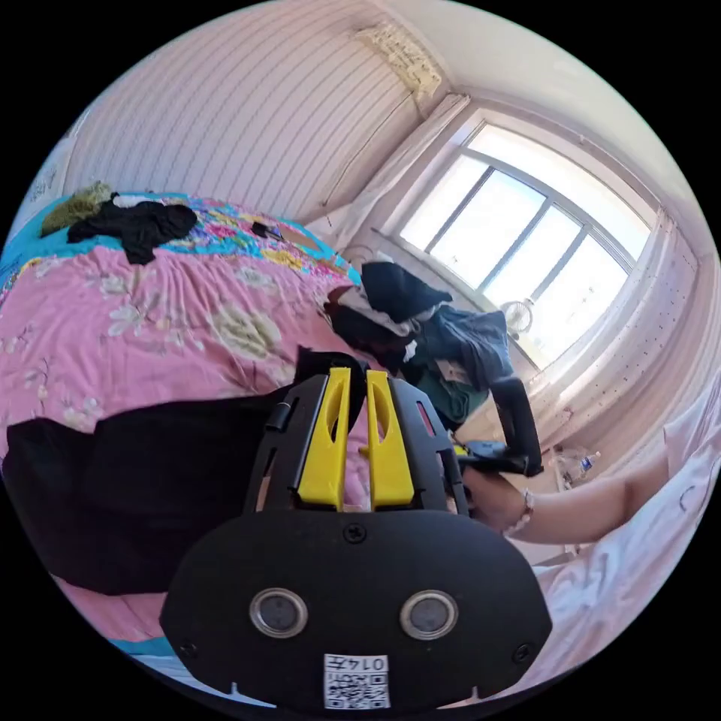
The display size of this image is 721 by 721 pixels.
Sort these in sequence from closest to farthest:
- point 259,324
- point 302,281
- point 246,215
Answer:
1. point 259,324
2. point 302,281
3. point 246,215

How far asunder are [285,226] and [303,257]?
60.5cm

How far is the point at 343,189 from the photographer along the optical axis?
5.161 feet

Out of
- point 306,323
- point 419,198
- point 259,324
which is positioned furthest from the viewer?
point 419,198

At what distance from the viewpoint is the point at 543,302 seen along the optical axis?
125.6cm

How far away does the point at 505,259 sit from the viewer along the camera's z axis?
4.496 ft

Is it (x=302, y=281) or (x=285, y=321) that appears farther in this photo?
(x=302, y=281)

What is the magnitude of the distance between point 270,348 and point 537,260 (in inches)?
78.40

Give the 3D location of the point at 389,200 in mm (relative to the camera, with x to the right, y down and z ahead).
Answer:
(264, -1587, 1623)

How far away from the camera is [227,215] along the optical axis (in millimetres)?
898

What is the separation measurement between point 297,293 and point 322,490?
0.687m

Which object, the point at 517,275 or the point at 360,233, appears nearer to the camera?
the point at 517,275

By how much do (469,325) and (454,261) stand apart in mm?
1413

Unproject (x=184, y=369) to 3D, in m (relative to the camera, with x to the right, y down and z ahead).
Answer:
(-0.292, 0.003, 0.275)

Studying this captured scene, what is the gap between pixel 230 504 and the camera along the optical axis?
187mm

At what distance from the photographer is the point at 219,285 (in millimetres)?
448

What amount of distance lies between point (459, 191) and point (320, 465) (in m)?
2.353

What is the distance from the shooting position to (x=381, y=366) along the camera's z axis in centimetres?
62.2

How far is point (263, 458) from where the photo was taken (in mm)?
70

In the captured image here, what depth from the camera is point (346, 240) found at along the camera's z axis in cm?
188.2

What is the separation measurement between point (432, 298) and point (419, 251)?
1489 millimetres

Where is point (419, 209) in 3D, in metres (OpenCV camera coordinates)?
(0.565, -1.547, 1.677)

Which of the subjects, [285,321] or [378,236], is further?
[378,236]
